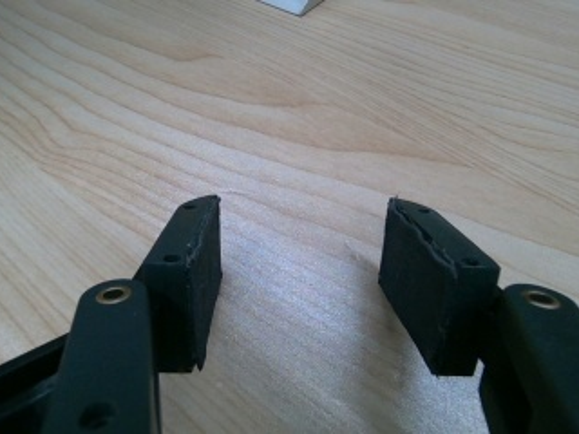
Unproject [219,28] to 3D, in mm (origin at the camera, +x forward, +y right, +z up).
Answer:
(180, -32, 87)

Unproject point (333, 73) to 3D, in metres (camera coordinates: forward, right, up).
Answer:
(0.163, 0.018, 0.059)

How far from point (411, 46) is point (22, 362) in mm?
182

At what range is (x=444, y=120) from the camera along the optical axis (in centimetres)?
14.9

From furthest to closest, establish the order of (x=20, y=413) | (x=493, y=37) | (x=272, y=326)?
(x=493, y=37) → (x=272, y=326) → (x=20, y=413)

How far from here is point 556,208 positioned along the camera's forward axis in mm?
127

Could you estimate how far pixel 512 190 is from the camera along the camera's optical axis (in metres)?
0.13

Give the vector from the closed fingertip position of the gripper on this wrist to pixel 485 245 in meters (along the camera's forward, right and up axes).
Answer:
(0.005, 0.054, -0.002)

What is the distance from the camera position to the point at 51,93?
148 millimetres

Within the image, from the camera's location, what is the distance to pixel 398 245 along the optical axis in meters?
0.09

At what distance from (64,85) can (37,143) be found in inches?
1.28

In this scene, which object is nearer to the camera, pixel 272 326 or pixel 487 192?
pixel 272 326

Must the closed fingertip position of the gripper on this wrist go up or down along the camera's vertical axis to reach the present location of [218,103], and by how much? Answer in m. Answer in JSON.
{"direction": "up", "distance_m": 0.050}

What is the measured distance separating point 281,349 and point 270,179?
2.16 inches

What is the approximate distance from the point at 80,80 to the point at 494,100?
165mm

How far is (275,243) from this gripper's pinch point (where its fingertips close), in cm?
0.8

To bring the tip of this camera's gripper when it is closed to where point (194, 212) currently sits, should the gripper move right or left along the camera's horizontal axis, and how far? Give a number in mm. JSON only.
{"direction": "left", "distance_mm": 24}

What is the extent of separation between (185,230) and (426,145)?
0.10 m

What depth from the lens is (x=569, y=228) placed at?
12.3 cm

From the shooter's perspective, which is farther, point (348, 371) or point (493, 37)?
point (493, 37)

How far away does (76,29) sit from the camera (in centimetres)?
17.5

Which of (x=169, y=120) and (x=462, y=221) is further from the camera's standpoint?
(x=169, y=120)

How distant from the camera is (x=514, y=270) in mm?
113

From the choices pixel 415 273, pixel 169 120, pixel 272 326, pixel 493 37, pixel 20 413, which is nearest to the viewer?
pixel 20 413

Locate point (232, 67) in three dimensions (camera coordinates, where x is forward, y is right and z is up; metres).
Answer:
(0.163, -0.024, 0.062)

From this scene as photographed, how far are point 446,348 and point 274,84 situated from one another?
0.393 ft

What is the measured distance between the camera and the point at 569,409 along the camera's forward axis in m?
0.05
